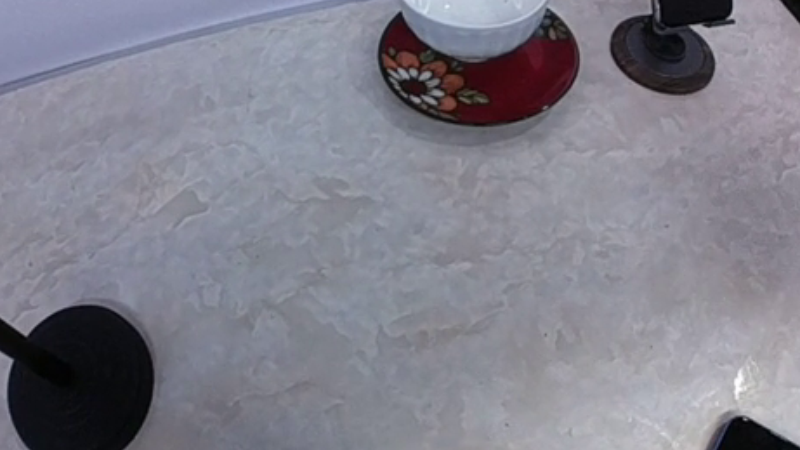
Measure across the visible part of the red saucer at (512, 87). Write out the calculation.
Physical size ≈ 15.4 cm
Edges: (380, 71), (578, 66)
Size in pixels = √((578 − 380)² + (71 − 66)²) = 198 px
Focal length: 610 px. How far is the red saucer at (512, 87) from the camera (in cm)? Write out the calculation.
Distance = focal length × physical size ÷ size in pixels = 610 × 15.4 ÷ 198 = 47.4 cm
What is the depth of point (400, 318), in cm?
37.7
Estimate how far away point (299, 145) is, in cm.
45.6
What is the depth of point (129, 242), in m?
0.420
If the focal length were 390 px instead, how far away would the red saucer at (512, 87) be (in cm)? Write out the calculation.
Distance = focal length × physical size ÷ size in pixels = 390 × 15.4 ÷ 198 = 30.3 cm
